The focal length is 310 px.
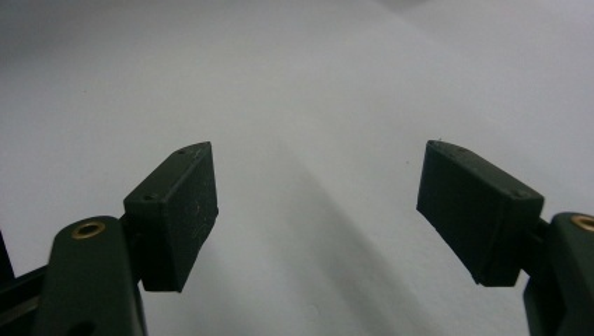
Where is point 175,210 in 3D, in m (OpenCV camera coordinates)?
(-0.029, 0.011, 0.074)

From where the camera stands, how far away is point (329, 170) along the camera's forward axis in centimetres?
16.4

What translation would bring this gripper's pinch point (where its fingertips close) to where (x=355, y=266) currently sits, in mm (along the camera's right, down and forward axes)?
(18, 39, 26)

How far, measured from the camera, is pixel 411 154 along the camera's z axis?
0.166 meters

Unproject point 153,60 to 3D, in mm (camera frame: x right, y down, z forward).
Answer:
(-99, -74, 210)

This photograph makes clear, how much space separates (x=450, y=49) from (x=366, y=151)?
0.104 meters

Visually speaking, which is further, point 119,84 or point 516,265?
point 119,84

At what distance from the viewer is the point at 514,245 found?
0.238ft

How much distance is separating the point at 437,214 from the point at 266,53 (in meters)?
0.160

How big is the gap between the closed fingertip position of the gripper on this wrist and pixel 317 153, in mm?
59

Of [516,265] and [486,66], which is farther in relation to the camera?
[486,66]

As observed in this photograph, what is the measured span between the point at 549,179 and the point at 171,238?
0.180 metres

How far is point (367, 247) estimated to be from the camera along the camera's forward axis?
0.468 feet

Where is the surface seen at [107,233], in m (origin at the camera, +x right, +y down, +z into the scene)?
(-0.042, 0.015, 0.068)

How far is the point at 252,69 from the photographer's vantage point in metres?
0.202

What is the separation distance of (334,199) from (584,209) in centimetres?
12.1

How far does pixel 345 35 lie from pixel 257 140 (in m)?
0.105

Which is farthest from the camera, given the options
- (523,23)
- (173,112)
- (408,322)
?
(523,23)

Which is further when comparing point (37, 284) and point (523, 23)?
point (523, 23)

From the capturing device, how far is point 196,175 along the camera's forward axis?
0.287ft

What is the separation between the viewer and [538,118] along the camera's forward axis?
0.174 m

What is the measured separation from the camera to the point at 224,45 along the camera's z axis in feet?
0.705

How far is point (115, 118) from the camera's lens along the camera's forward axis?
0.612 feet

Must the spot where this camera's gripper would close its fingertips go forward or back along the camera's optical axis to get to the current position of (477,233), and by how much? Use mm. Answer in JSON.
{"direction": "back", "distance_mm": 34}

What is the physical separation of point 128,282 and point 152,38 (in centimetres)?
21.6

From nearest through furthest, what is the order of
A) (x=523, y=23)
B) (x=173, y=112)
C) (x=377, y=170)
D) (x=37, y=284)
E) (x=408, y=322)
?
(x=37, y=284) → (x=408, y=322) → (x=377, y=170) → (x=173, y=112) → (x=523, y=23)

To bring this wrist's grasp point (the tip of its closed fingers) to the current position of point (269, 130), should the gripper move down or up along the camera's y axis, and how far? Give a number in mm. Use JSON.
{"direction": "up", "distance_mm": 28}
